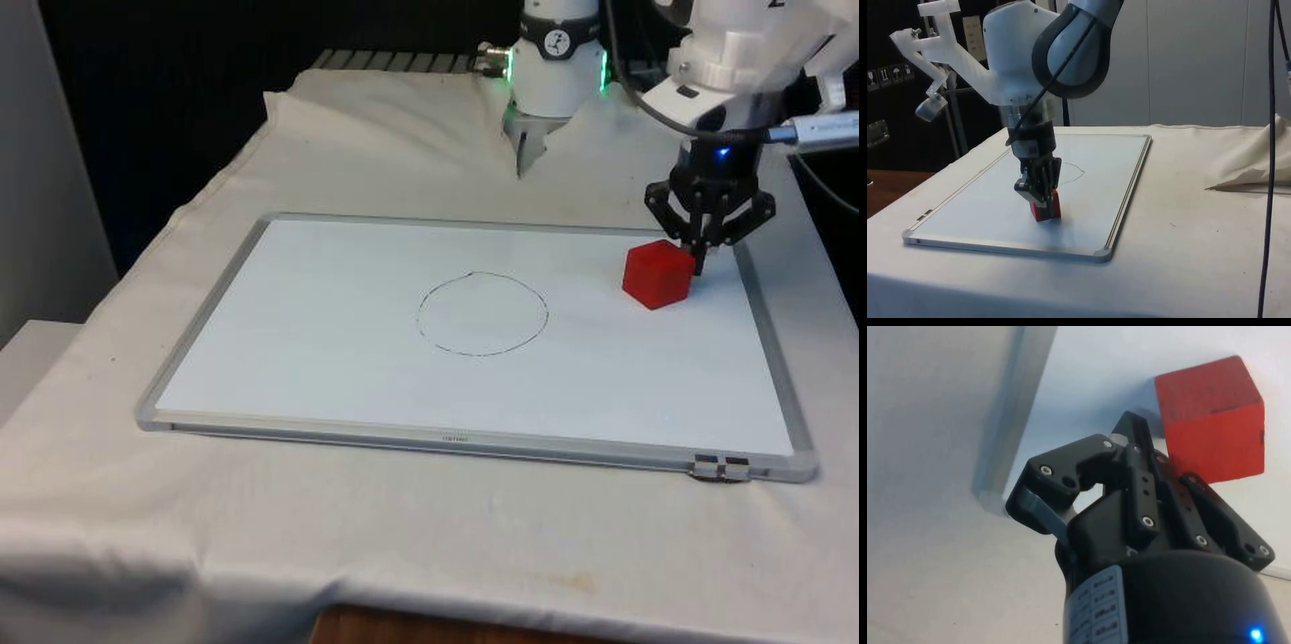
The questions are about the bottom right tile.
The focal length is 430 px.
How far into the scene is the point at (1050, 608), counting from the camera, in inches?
About 18.1 in from the camera.
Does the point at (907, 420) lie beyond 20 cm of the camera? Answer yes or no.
yes
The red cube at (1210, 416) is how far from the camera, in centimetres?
I'd estimate 21.9 cm.
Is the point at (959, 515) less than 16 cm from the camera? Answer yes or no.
no
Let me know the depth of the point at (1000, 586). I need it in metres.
I'd say 0.432 m.
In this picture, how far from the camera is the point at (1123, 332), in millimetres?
Close to 250 mm.
